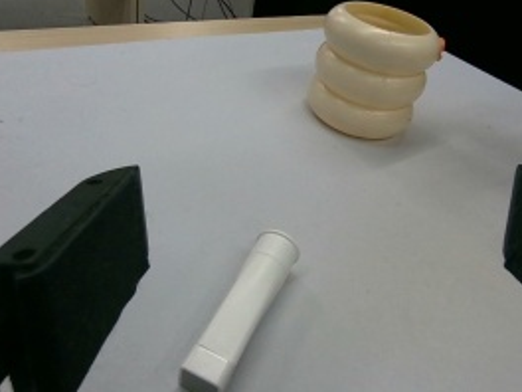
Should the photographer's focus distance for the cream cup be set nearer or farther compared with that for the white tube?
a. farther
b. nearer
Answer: a
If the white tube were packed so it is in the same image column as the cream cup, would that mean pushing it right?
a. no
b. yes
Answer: b
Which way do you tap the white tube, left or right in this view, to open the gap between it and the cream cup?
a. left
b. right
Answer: a
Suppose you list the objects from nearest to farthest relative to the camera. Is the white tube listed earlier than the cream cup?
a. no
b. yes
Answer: b
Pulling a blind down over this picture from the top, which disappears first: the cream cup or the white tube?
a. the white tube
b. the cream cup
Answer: b
